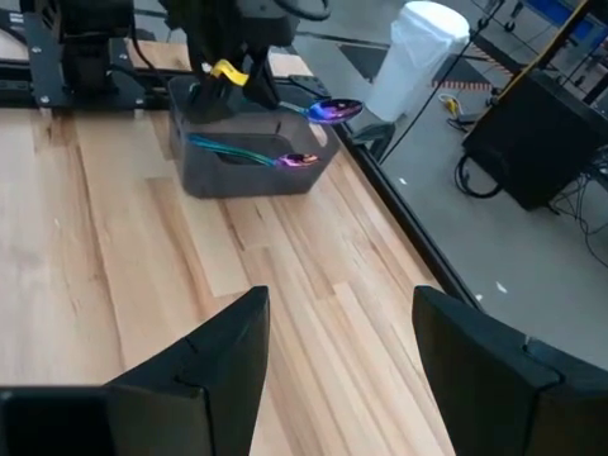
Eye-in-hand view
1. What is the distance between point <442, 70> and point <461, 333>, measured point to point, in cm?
I get 361.6 centimetres.
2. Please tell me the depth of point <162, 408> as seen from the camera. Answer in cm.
I'd say 4.3 centimetres.
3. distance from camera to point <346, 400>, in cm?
Looks like 39.8 centimetres.
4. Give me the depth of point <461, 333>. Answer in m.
About 0.080 metres from the camera.
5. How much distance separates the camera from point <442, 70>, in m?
Around 3.283 metres.
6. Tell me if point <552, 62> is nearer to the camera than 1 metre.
no
